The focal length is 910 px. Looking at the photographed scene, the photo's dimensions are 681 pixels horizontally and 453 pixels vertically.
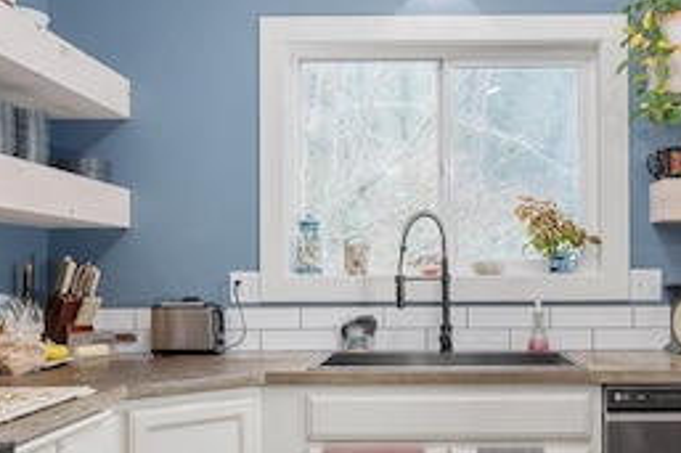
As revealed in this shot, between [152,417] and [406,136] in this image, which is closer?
[152,417]

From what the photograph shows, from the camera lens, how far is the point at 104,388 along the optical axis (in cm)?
225

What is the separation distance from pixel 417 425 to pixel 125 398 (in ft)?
2.59

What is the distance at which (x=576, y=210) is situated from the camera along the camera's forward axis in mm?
3260

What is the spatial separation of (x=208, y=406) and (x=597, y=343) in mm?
1410

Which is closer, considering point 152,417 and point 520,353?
point 152,417

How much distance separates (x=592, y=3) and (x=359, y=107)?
91 centimetres

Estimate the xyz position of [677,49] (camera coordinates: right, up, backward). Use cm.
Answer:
(111, 58, -292)

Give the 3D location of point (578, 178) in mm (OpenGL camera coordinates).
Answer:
(877, 174, -3267)

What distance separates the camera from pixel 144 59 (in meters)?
3.39

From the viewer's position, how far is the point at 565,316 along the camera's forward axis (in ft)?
10.3

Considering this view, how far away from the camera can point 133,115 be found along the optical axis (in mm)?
3371

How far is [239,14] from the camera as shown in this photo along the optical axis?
335cm

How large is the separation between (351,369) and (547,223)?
0.97 metres

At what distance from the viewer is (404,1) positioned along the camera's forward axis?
3.28 meters

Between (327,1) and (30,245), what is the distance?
4.37ft

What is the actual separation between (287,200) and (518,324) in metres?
0.93

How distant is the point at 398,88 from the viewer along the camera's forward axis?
340cm

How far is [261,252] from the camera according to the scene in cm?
328

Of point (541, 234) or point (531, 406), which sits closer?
point (531, 406)

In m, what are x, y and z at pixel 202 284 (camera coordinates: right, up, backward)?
(-0.48, -0.21, -3.30)
